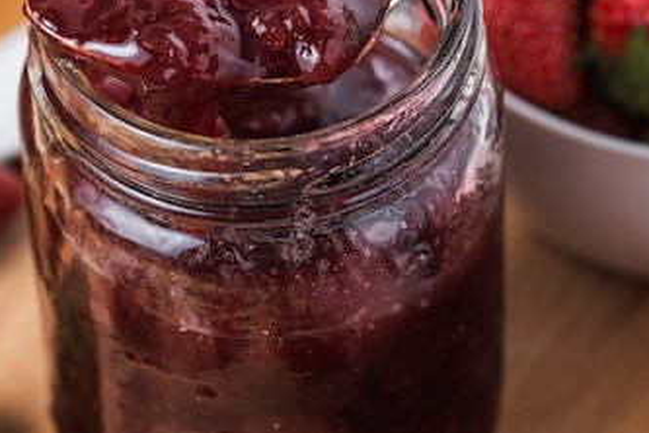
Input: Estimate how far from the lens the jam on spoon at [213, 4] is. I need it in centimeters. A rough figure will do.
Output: approx. 35 centimeters
